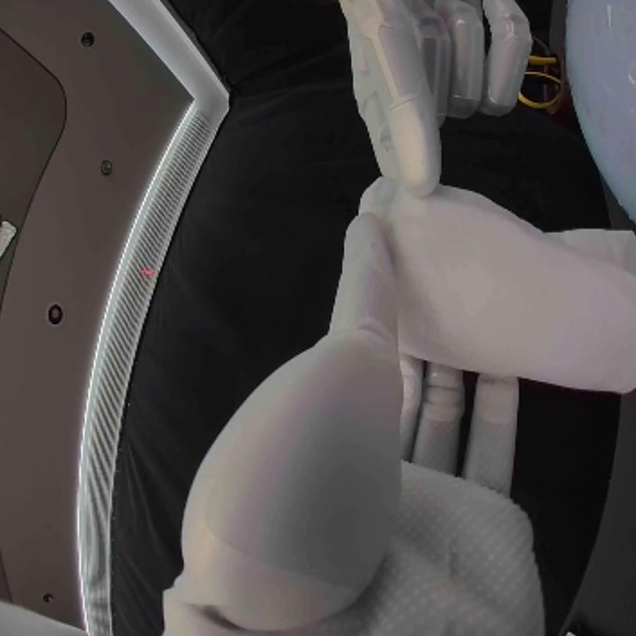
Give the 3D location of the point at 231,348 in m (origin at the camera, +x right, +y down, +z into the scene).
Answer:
(-0.291, 0.082, 0.790)

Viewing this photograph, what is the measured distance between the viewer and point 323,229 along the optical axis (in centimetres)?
76.2

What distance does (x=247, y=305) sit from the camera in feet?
2.666

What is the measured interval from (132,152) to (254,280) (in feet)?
3.283

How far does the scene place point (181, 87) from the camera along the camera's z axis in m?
1.149

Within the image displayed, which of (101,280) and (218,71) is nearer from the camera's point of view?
(101,280)

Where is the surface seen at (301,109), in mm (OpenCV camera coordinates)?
(-81, -825, 1043)

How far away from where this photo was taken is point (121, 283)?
1.011 meters

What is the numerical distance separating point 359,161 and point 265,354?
610 mm

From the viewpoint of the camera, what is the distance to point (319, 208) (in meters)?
0.798

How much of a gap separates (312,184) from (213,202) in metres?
0.584

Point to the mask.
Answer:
[507, 303]

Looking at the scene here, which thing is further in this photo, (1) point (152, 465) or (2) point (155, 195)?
(2) point (155, 195)

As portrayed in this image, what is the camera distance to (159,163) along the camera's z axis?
1.141 meters

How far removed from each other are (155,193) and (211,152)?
0.428 m

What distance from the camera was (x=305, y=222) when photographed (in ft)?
2.645

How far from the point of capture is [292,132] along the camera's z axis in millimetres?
1012

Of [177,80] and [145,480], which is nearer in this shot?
[145,480]
